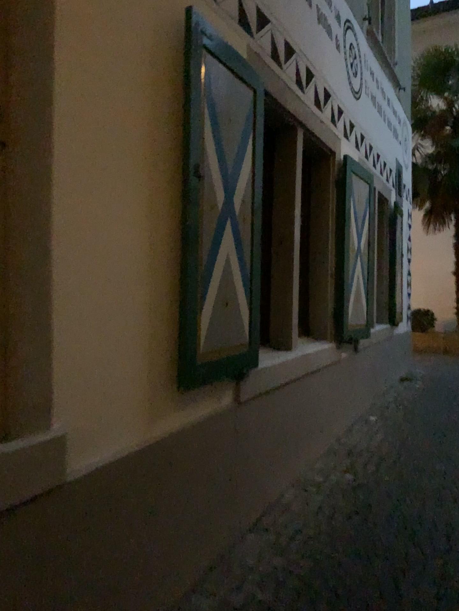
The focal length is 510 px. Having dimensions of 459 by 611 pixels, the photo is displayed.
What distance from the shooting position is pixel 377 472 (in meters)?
3.53

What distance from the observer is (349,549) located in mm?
2525

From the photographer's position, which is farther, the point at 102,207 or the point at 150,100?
the point at 150,100

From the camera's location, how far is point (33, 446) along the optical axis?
1.43 meters

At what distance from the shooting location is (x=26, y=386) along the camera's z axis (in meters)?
1.45

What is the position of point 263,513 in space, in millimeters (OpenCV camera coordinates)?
(192, 1199, 2842)

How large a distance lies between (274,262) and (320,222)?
0.97 metres

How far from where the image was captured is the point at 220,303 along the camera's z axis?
235 cm

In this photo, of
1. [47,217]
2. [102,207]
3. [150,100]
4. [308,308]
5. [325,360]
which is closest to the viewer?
[47,217]

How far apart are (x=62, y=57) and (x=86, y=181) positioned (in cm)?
37

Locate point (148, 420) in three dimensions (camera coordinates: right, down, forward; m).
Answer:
(-0.31, 0.47, 1.97)

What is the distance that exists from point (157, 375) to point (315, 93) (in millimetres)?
2594

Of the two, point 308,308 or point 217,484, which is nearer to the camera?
point 217,484

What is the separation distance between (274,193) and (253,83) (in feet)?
3.27

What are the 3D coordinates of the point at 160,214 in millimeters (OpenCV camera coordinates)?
(-270, -332, 2008)

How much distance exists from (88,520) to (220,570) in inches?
36.8

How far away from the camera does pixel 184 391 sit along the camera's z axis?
2.19 meters

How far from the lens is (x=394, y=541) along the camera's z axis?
103 inches

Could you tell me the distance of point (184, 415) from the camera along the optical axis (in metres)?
2.19

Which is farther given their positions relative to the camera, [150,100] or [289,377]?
[289,377]

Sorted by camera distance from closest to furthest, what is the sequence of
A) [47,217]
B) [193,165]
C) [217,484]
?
[47,217] → [193,165] → [217,484]

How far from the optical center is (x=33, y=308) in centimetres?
146

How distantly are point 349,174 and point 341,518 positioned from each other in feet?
8.67
